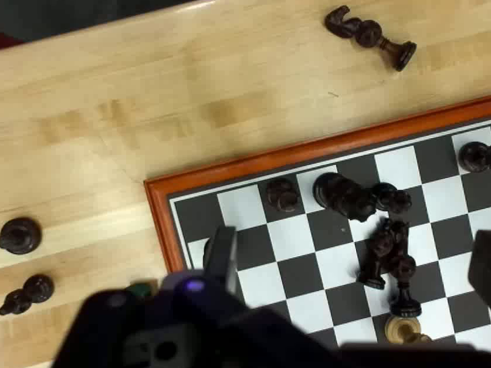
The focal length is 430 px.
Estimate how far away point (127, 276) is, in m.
0.437
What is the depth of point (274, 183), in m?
0.414
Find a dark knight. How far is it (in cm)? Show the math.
Location: (369, 34)
Endpoints: (329, 12), (410, 59)
Size in pixels = sqrt((410 - 329)^2 + (59 - 12)^2) = 94 px
Physical size ≈ 9.0 cm
Distance = focal length * physical size / size in pixels = 430 * 9.0 / 94 = 41.2 cm
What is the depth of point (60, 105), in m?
0.419
